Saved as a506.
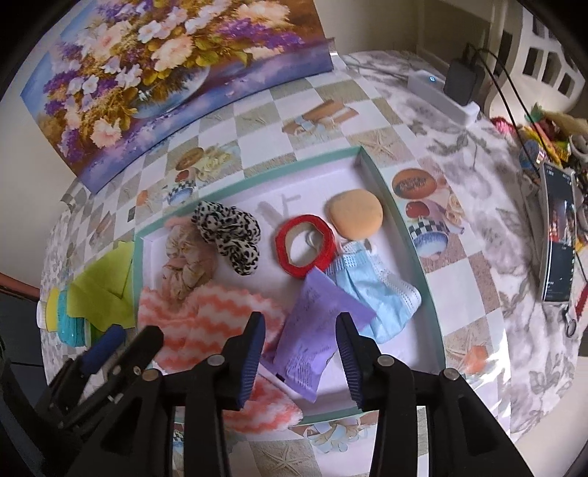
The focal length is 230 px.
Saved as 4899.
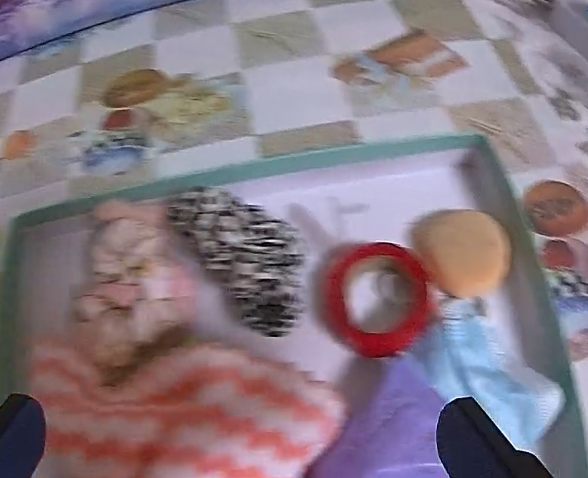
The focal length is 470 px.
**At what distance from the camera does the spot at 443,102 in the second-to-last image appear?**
about 215 millimeters

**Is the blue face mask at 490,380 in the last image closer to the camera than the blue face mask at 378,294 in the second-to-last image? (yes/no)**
no

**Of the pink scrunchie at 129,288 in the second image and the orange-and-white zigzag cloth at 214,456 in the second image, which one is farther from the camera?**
the pink scrunchie

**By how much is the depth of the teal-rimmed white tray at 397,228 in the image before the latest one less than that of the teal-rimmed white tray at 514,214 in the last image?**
55 millimeters

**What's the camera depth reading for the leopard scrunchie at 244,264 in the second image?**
about 202 millimeters

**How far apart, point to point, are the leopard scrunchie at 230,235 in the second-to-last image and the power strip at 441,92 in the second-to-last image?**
about 342 millimeters

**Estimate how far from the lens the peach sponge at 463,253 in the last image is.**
about 239 millimeters

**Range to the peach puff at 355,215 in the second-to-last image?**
about 194 millimeters

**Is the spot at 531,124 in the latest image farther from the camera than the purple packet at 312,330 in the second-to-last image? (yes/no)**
yes

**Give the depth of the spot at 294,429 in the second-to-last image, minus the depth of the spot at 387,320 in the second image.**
-70 millimeters

